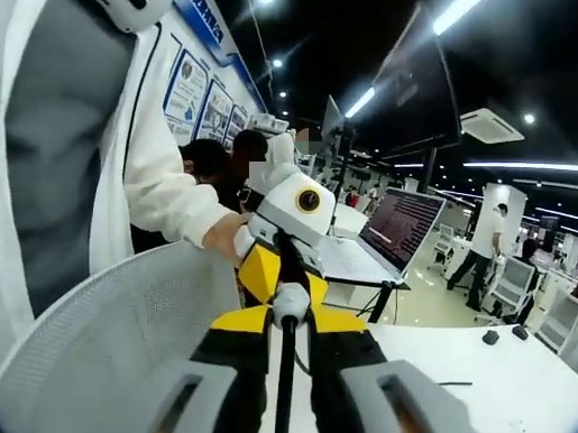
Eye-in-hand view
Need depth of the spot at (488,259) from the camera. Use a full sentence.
In this image, the depth of the spot at (488,259) is roughly 254.6 cm.

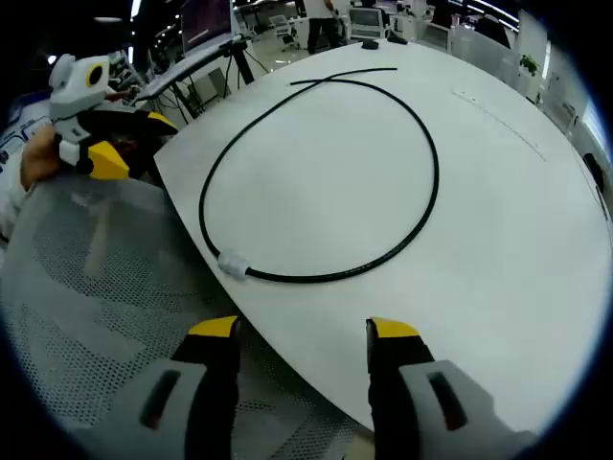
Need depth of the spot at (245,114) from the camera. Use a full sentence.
In this image, the depth of the spot at (245,114) is roughly 36.3 cm.

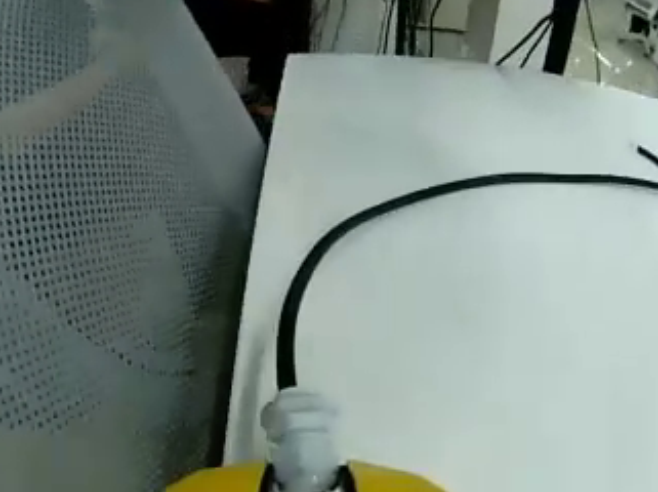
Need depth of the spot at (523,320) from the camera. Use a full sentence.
In this image, the depth of the spot at (523,320) is roughly 20.1 cm.

